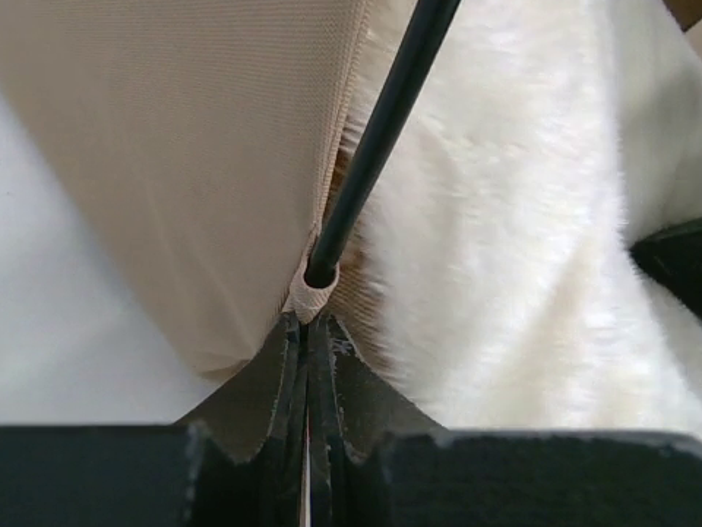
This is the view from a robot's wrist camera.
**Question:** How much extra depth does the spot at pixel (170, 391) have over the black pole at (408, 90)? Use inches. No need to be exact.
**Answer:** 8

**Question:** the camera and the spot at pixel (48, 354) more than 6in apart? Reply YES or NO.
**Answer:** YES

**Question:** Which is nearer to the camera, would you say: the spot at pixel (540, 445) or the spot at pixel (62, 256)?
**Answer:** spot at pixel (540, 445)

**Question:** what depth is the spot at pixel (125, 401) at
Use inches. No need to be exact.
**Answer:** 12

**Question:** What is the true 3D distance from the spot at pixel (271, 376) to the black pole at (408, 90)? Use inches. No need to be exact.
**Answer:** 2

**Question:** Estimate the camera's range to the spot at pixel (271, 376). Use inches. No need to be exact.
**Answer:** 4

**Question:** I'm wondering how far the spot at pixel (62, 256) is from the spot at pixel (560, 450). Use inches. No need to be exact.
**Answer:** 12

